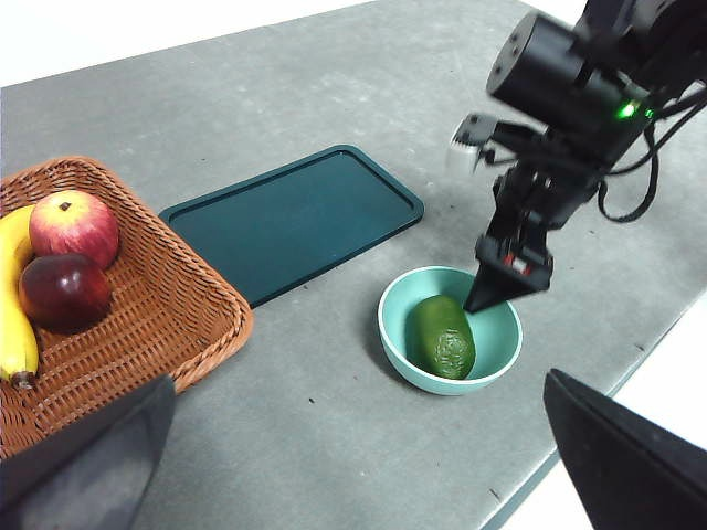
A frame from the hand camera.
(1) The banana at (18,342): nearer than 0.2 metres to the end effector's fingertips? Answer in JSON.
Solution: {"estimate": false}
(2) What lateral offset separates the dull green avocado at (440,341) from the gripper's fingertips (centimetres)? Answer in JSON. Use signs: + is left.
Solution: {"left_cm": -6.5}
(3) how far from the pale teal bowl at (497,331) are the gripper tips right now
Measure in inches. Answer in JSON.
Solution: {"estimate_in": 13.6}
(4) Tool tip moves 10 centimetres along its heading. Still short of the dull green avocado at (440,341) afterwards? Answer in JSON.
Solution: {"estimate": true}
